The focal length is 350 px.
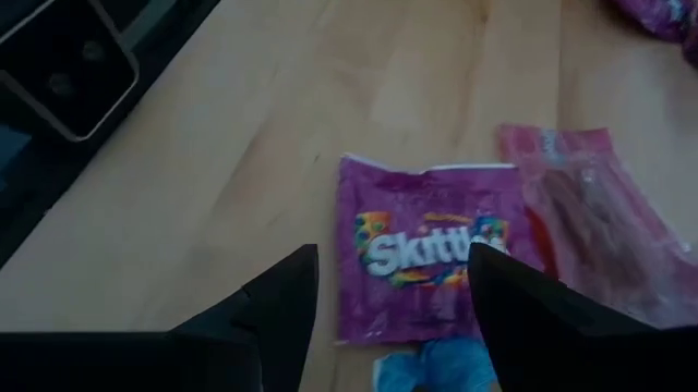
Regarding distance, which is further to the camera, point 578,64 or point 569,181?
point 578,64

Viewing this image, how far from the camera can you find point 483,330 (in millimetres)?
93

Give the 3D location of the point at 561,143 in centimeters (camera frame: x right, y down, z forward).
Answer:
(10.2, -2.7, 17.3)

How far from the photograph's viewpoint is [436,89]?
7.18 inches

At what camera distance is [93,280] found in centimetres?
12.4

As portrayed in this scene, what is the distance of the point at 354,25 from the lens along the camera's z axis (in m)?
0.20

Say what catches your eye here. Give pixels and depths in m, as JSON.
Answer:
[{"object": "blue lollipop", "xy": [437, 369], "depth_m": 0.113}, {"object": "pale pink packet", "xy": [590, 218], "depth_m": 0.155}]

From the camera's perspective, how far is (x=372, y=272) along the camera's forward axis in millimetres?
127

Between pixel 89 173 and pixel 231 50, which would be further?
pixel 231 50

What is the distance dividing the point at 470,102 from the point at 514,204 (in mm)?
60

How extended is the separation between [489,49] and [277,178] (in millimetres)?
144

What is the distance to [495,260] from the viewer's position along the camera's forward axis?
9.0 centimetres

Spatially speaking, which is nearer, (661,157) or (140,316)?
(140,316)

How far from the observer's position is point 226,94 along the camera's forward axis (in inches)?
6.59

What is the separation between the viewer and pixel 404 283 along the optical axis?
12.5 centimetres

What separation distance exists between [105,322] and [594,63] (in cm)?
27.1

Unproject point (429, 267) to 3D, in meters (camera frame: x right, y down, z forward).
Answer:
(0.027, 0.025, 0.127)

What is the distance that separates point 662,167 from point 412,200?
0.447 ft
